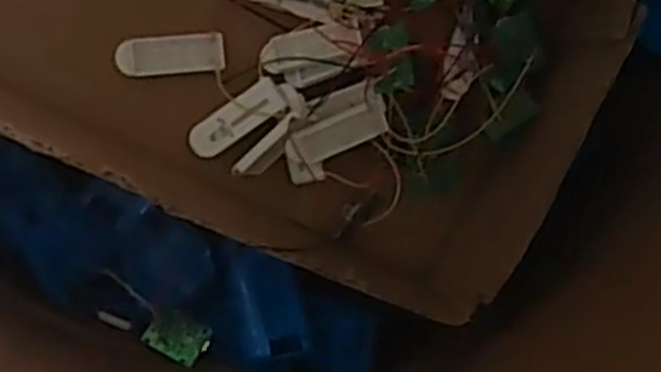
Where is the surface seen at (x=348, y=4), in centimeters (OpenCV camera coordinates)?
(1.0, -10.4, 52.1)

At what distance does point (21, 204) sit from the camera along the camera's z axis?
52.4 cm

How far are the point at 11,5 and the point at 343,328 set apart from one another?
256 mm

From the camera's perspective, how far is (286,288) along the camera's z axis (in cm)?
52.9

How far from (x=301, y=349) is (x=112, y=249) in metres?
0.126

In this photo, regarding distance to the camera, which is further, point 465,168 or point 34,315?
point 465,168

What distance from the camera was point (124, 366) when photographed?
477 millimetres

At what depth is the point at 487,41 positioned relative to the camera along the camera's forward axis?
52.3 cm

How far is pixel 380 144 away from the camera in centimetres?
52.5

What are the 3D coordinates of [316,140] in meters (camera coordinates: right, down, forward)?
(-0.008, -0.025, 0.505)

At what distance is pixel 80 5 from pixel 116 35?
2.4cm

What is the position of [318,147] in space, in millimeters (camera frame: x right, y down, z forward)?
(-6, -21, 506)

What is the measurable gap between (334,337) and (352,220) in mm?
69

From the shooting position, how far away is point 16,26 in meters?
0.488

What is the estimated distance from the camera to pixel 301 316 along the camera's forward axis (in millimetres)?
529

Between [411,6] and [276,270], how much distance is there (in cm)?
17.1

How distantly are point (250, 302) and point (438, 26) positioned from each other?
0.195m

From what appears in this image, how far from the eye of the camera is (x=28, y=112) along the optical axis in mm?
499

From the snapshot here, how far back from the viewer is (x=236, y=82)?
520 millimetres
